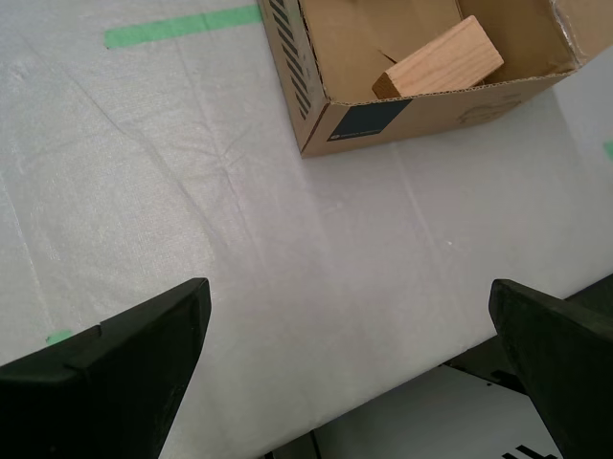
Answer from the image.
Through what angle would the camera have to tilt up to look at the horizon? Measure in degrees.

75 deg.

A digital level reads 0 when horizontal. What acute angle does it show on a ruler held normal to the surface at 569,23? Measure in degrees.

57 deg.

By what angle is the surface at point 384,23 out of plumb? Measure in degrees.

90 deg.

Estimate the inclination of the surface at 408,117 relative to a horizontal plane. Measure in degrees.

90 deg.

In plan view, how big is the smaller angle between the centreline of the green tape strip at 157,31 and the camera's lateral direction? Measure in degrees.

21 deg.

